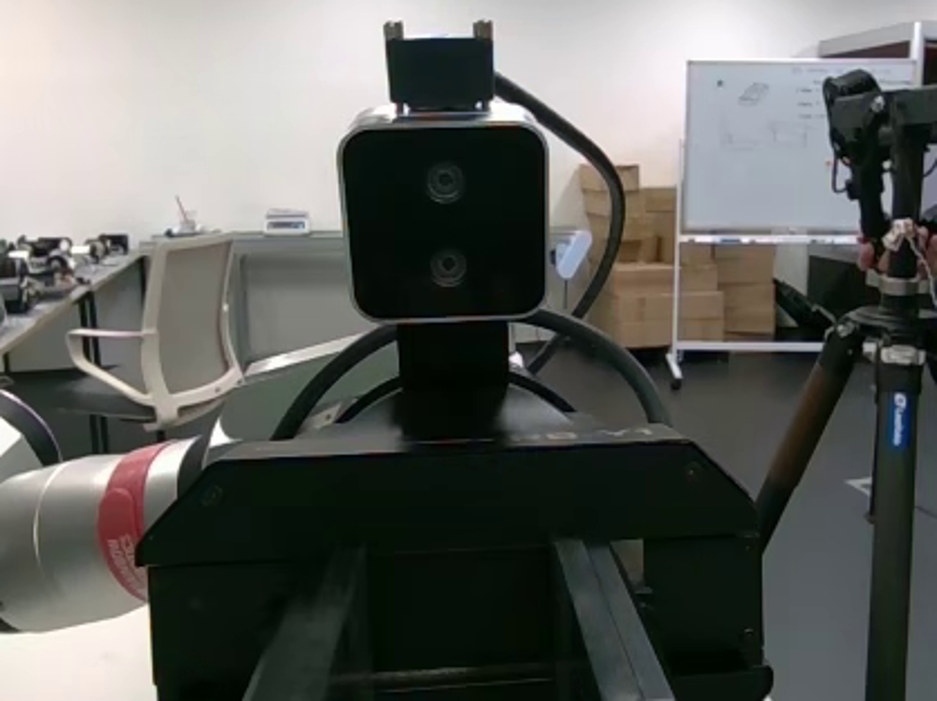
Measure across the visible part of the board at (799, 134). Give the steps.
Actual size ≈ 99.2 cm
Endpoints: (799, 59), (799, 231)
Apparent size = 231 - 59 = 172 px
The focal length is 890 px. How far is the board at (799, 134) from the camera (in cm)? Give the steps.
Distance from the camera = focal length × actual size / apparent size = 890 × 99.2 / 172 = 513.3 cm
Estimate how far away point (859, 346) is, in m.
1.073
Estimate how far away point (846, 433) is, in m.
4.210
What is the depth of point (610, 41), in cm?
572.0
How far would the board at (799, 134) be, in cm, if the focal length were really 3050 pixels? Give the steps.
Distance from the camera = focal length × actual size / apparent size = 3050 × 99.2 / 172 = 1759.1 cm
